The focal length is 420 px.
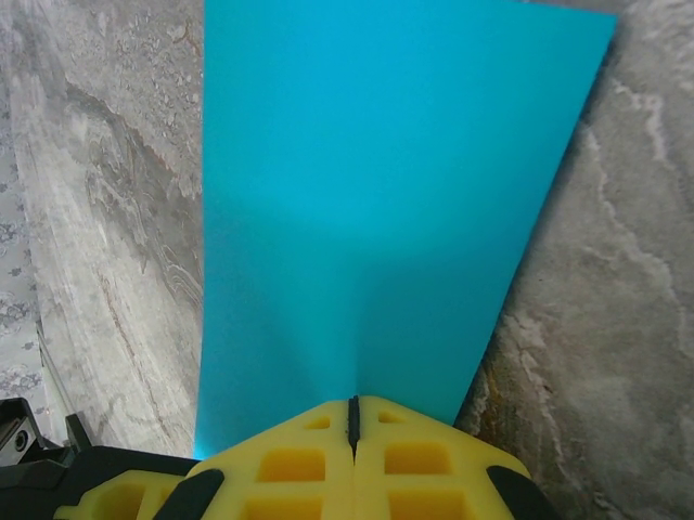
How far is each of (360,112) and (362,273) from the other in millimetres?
32

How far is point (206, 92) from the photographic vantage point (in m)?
0.12

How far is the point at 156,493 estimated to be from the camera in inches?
4.18

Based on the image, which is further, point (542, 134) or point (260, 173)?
point (260, 173)

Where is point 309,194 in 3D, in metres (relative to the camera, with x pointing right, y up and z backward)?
(-0.009, 0.015, -0.097)

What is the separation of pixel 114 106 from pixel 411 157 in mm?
184

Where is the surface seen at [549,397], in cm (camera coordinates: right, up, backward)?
(3.3, -2.2, -6.9)

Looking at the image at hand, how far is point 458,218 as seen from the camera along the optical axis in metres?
0.07

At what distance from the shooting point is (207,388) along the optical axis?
0.508ft

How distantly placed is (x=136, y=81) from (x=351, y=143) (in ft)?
0.45

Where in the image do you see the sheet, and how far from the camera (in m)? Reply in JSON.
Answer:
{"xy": [380, 195], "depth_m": 0.082}

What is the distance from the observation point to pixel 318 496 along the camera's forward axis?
0.06 metres

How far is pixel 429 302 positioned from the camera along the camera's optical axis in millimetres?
79

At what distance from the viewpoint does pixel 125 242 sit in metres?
0.22

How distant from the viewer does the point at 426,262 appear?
3.08 inches

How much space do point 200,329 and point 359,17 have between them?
0.13m

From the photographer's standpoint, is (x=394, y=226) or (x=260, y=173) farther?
(x=260, y=173)

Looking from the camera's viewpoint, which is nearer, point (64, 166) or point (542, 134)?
point (542, 134)
